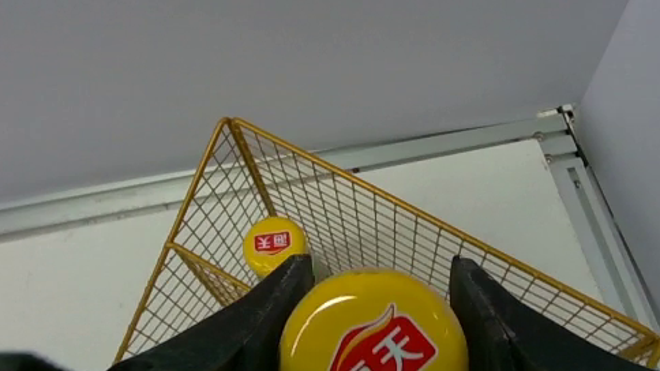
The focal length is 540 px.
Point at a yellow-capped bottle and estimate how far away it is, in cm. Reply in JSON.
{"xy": [372, 364], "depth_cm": 9.3}
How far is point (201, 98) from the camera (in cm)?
47.8
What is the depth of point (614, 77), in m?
0.518
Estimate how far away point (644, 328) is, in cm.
24.8
